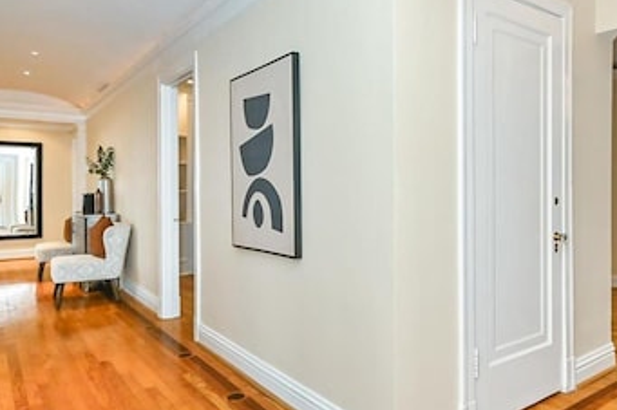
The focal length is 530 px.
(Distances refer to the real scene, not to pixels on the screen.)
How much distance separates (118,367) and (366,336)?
2078 mm

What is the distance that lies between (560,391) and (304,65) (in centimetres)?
229

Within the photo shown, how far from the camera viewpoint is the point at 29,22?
4525mm

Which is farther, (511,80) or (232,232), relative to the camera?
(232,232)

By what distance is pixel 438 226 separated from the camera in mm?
2274

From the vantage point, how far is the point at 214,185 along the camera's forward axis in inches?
154

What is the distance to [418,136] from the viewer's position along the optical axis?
219 centimetres

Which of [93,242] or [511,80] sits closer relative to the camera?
[511,80]

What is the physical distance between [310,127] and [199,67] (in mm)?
1740

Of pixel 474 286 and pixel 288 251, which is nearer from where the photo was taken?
pixel 474 286

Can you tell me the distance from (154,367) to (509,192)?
256cm

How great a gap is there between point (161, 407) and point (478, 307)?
179 cm

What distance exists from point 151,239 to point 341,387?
10.9ft

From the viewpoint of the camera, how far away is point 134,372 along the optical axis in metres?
3.61

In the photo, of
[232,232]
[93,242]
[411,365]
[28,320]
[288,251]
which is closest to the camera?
[411,365]

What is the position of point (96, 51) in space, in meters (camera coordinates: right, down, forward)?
(-1.93, -1.45, 5.28)

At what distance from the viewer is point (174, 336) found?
174 inches

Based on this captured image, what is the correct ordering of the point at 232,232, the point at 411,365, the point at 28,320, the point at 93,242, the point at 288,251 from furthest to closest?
the point at 93,242, the point at 28,320, the point at 232,232, the point at 288,251, the point at 411,365

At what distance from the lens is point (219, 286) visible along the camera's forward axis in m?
3.88

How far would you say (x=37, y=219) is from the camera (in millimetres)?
9379

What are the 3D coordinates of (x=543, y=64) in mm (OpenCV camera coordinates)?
(1277, -765, 2678)

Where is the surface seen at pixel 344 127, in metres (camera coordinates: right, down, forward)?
(0.18, -0.36, 2.43)

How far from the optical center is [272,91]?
9.76 feet
